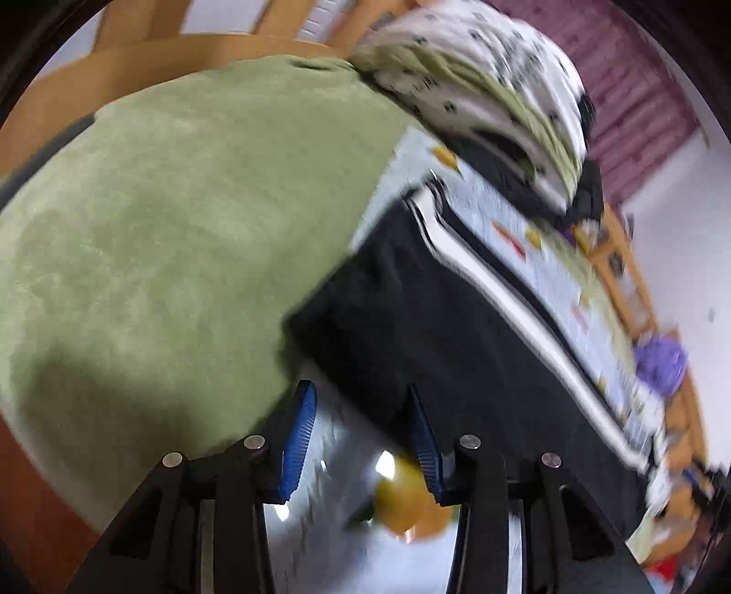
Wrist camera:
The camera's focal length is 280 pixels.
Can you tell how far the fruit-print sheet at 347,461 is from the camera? approximately 10.3 cm
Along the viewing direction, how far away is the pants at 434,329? approximately 16.4 cm
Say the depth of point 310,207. approximately 16.6 cm
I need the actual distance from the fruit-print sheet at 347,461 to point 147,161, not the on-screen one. approximately 18.9 cm
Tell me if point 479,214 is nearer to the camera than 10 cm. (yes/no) no
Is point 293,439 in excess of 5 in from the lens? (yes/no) no
